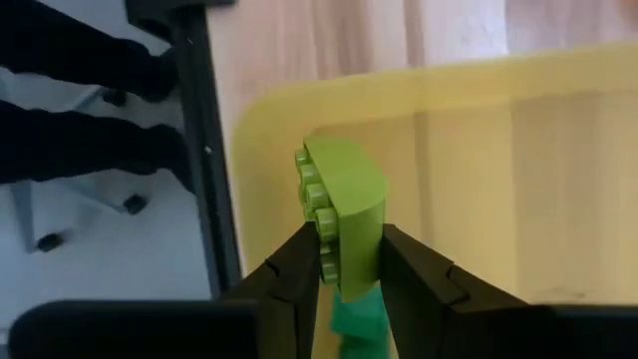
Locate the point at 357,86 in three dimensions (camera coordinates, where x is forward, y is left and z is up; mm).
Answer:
(157, -18, 46)

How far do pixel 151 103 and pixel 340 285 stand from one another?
117.6cm

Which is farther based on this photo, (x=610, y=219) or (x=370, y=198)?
(x=610, y=219)

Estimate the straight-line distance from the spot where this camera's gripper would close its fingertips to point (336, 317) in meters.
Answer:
0.059

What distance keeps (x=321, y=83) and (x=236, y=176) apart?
65 mm

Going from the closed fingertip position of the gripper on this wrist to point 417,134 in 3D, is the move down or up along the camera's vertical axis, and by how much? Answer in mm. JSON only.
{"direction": "up", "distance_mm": 41}

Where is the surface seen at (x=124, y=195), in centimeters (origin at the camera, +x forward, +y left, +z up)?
(116.6, 70.8, -5.6)

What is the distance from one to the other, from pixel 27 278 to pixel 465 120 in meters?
1.722

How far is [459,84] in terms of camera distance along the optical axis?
5.90 inches

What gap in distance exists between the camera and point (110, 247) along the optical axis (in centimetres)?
120.2

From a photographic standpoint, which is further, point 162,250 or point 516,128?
point 162,250

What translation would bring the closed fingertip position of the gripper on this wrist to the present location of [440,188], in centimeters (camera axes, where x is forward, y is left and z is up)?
(4.8, -4.8, 1.4)

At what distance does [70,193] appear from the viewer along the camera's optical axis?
3.909 ft

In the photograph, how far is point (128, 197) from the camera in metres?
1.160

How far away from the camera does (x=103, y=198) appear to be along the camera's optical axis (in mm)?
1170

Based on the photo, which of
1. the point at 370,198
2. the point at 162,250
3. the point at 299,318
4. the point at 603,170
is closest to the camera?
the point at 299,318

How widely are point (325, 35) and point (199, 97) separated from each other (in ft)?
0.237

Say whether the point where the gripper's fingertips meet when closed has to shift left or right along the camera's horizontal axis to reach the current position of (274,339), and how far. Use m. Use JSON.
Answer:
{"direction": "left", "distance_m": 0.017}

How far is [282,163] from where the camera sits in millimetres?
168

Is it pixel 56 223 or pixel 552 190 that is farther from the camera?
pixel 56 223

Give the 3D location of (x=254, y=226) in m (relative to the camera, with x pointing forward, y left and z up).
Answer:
(0.175, 0.035, -0.025)

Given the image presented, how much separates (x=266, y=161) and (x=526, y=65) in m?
0.130

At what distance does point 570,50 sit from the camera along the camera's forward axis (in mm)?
141

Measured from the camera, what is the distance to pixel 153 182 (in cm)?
114.1

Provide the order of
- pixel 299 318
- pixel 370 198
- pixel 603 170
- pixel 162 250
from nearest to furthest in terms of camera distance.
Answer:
pixel 299 318, pixel 370 198, pixel 603 170, pixel 162 250

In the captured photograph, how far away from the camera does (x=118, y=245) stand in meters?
1.194

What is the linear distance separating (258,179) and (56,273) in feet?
4.980
